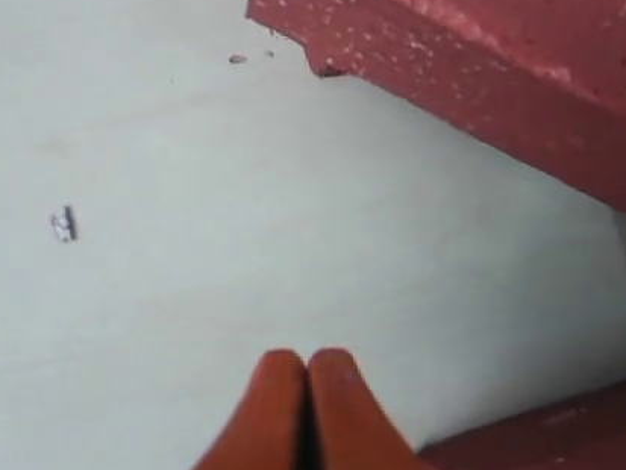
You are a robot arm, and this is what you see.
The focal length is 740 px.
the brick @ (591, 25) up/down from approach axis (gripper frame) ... Up 5.3cm
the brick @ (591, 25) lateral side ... Right
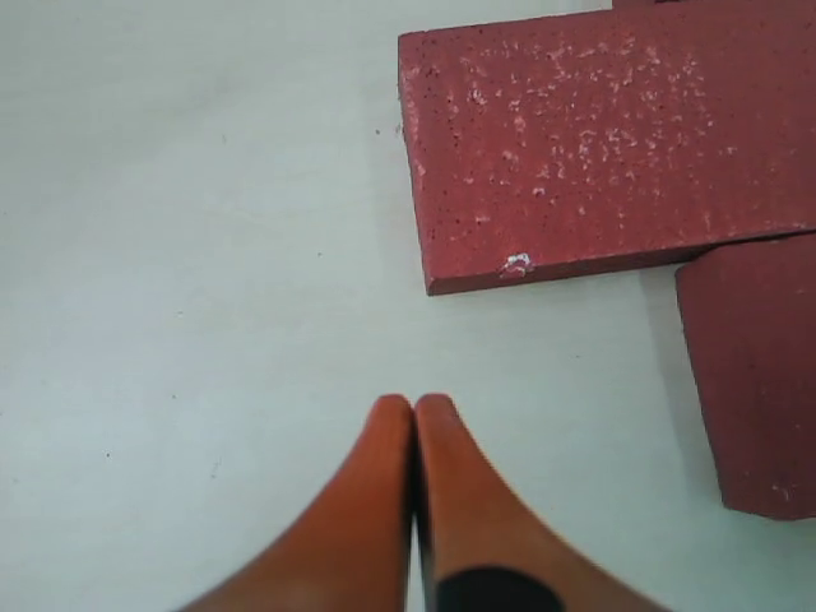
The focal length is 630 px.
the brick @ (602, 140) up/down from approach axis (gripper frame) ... Up 2.9cm
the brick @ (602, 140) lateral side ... Right
